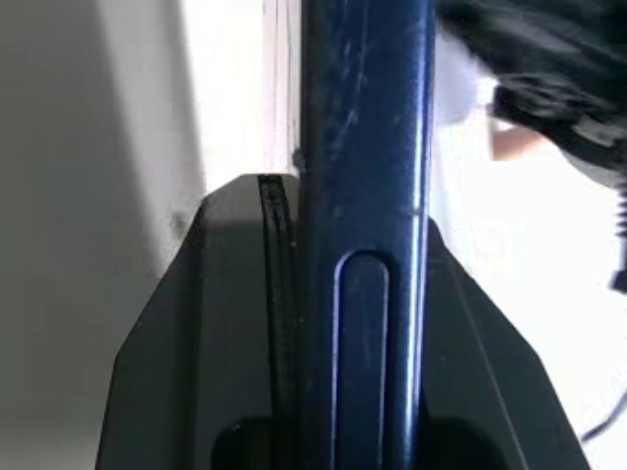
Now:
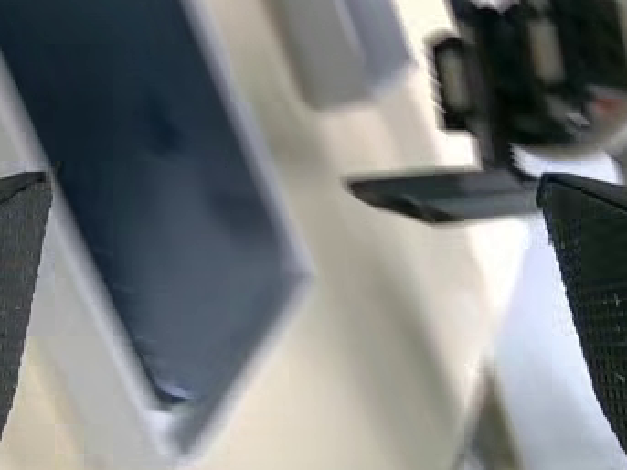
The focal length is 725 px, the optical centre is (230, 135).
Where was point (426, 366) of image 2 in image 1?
hidden
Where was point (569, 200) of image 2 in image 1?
on the gripper
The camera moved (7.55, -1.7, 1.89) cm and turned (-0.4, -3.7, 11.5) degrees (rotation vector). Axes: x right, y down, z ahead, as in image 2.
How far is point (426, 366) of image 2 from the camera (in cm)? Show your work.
Same point in image 1: hidden, so can't triangulate
Estimated depth ≈ 34.8 cm
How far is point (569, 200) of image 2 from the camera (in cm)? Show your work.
Same point in image 1: it moves with the camera, so can't triangulate
Estimated depth ≈ 9.3 cm
